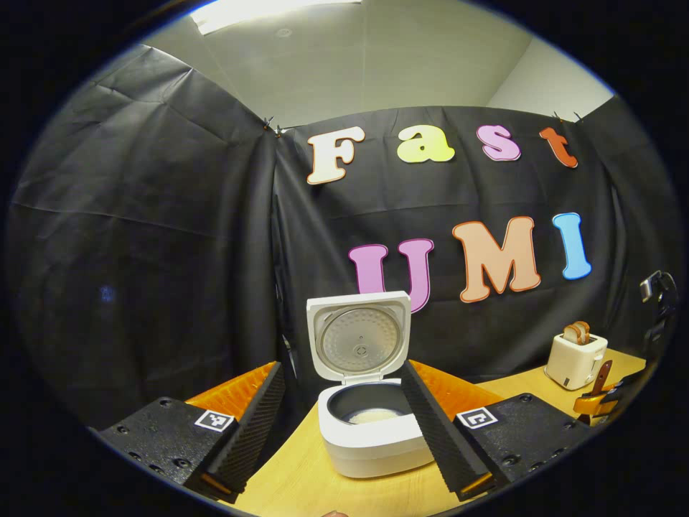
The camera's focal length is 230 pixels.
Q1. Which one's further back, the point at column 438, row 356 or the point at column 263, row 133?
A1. the point at column 263, row 133

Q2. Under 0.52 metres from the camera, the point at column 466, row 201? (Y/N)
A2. N

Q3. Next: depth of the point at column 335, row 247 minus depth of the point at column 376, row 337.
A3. 0.385 metres

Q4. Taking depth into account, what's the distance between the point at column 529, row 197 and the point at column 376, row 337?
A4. 0.777 metres

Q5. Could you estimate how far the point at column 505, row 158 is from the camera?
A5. 0.655 metres

